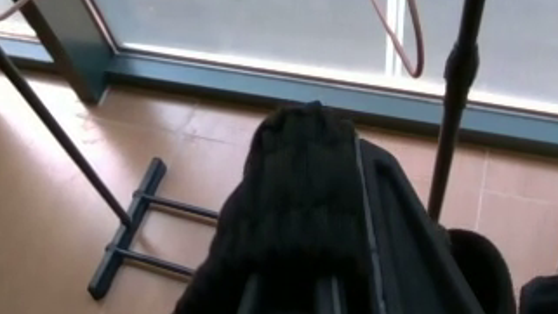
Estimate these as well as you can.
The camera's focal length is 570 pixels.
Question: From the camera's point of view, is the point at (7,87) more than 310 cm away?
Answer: Nope.

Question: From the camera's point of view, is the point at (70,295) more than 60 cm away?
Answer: Yep.

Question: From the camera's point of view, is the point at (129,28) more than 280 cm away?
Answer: Nope.

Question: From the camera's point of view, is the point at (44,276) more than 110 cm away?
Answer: Yep.

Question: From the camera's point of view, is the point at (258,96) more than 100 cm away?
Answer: Yep.

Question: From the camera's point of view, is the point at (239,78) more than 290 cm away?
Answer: Nope.

